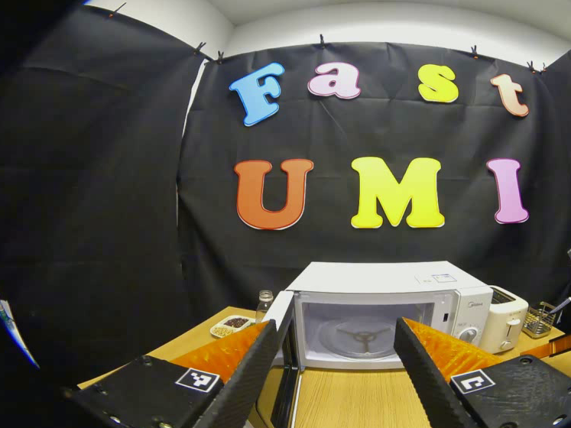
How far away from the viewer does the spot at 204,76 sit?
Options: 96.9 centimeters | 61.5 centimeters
96.9 centimeters
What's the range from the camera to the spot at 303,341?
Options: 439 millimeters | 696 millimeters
439 millimeters
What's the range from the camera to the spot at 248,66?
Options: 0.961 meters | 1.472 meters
0.961 meters
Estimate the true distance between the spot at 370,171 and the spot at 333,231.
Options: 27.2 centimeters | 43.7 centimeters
27.2 centimeters
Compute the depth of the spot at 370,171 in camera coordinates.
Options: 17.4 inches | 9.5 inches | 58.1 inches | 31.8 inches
31.8 inches
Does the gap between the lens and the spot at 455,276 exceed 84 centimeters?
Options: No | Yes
No
